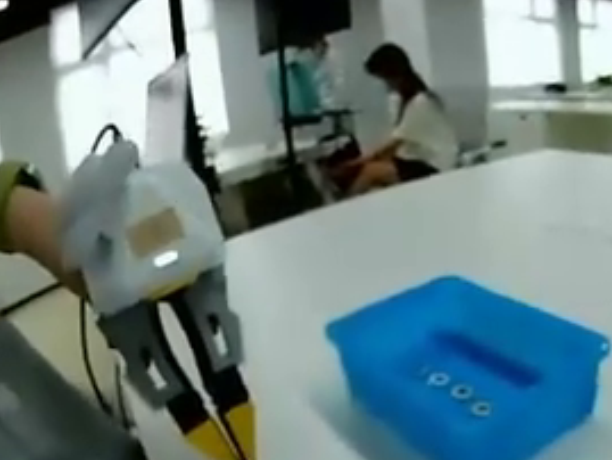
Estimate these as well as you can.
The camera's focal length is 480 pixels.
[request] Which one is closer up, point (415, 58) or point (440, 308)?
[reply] point (440, 308)
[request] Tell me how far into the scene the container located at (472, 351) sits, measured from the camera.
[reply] roughly 351 mm
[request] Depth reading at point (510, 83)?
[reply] roughly 5229 mm
